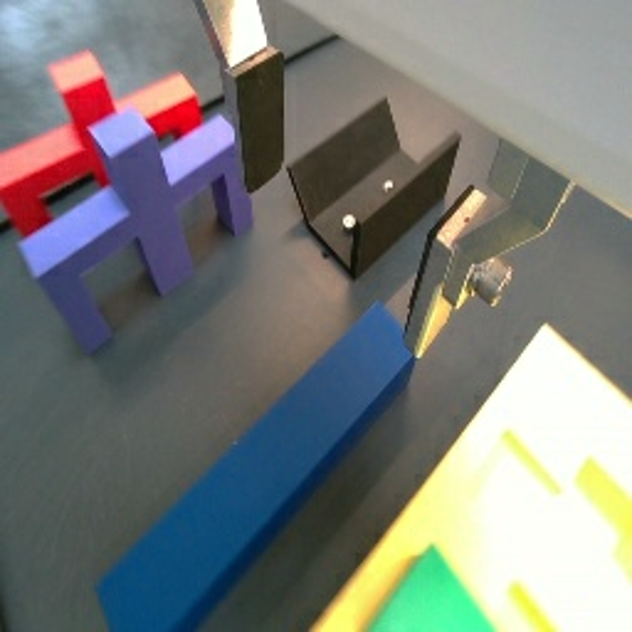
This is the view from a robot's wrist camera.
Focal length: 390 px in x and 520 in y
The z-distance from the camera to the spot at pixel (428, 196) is 0.33 meters.
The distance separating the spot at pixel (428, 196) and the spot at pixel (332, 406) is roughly 0.18 meters.
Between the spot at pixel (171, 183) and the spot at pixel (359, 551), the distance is 0.22 meters.
